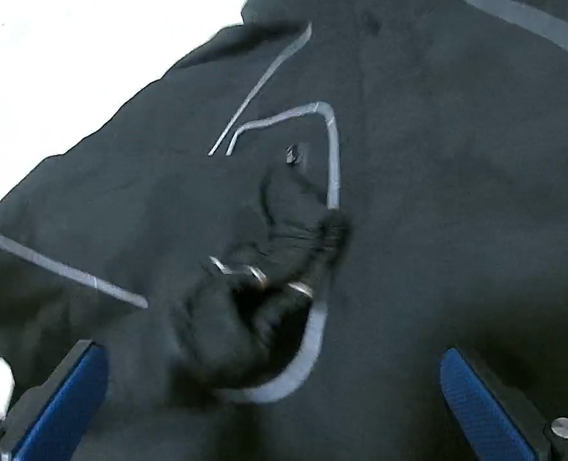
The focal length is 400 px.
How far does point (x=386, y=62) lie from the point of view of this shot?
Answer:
about 201 mm
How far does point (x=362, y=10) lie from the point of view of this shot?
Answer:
about 229 mm
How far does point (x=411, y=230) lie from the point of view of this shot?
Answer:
about 157 mm
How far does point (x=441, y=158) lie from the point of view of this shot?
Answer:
about 165 mm
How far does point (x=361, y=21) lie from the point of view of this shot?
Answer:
about 224 mm
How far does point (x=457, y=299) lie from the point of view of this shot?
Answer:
about 137 mm
